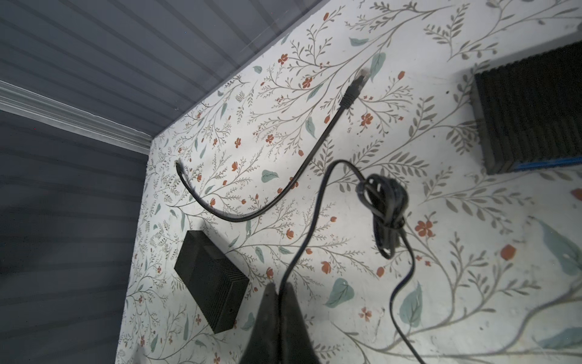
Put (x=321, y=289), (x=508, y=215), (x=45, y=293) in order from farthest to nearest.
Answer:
(x=45, y=293) > (x=321, y=289) > (x=508, y=215)

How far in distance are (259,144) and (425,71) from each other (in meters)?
0.218

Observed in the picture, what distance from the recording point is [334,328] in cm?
19.6

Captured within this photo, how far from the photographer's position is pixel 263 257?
268mm

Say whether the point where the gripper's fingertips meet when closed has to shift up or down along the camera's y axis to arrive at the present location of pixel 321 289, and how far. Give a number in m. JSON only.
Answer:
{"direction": "down", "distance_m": 0.059}

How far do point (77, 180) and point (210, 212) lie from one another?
17.82 inches

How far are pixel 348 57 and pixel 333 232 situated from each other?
0.199m

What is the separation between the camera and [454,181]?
165 millimetres

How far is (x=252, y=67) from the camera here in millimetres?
376

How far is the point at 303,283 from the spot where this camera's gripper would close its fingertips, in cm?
14.6

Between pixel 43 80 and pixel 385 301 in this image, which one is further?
pixel 43 80

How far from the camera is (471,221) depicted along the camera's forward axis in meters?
0.153

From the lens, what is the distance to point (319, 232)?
0.746ft

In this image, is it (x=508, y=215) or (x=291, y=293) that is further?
(x=508, y=215)

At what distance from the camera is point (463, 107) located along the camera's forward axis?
0.564 ft

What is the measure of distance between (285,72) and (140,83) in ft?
1.232

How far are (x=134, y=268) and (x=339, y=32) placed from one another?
0.626m

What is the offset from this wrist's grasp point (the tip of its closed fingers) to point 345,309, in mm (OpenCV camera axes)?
(63, 67, 99)

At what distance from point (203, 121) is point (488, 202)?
458mm

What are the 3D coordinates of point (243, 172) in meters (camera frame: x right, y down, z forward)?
(-0.059, -0.007, 0.328)

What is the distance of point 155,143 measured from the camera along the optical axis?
1.958 feet

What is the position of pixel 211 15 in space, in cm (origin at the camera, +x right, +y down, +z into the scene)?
(-11.7, -25.8, 34.7)

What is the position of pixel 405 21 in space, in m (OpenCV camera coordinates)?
(0.134, -0.156, 0.219)

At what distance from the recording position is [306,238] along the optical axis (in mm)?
223

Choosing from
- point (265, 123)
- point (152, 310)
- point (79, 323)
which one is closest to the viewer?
point (265, 123)

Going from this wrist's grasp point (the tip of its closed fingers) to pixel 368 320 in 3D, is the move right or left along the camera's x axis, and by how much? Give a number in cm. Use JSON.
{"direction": "right", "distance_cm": 7.9}

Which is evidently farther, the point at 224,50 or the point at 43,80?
the point at 43,80
